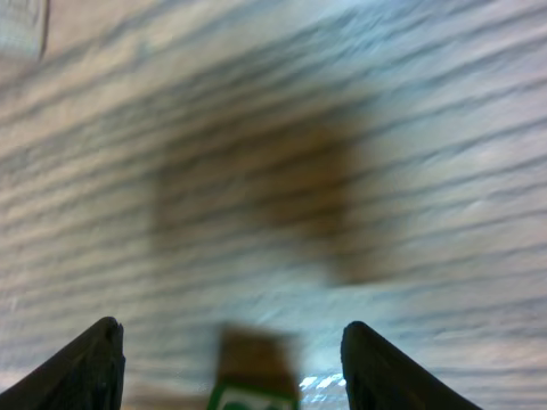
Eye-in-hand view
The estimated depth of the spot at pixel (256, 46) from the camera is 10.1 cm.
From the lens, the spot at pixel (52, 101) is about 10.9 cm away.
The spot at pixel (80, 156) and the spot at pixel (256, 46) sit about 6.4 cm from each other.
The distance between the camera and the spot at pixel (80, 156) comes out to 11.2 cm.
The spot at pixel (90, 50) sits 10.4 cm from the camera.
